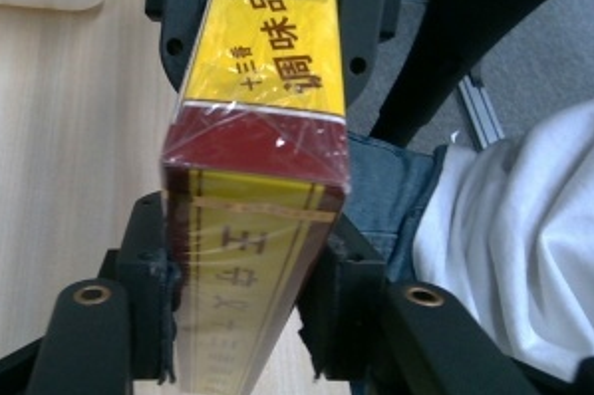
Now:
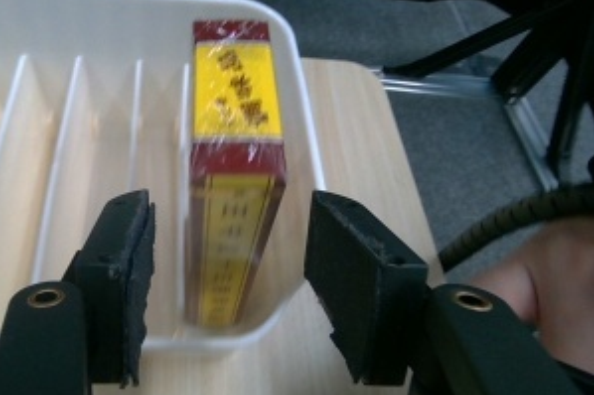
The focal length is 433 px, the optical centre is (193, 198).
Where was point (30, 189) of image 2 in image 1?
out of view
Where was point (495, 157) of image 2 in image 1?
hidden
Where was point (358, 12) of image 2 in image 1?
out of view
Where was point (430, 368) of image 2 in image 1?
on the gripper
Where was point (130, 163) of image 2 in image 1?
out of view
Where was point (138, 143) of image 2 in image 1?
out of view
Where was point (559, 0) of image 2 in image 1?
out of view
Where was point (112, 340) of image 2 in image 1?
on the gripper
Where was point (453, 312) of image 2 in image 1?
on the gripper
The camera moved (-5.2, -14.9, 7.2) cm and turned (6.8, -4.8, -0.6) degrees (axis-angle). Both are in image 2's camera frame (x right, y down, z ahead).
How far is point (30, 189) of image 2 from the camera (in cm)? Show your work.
Match in image 1: out of view, so can't triangulate
Estimated depth ≈ 22.4 cm
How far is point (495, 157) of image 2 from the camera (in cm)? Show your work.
Match in image 1: hidden, so can't triangulate
Estimated depth ≈ 114.4 cm
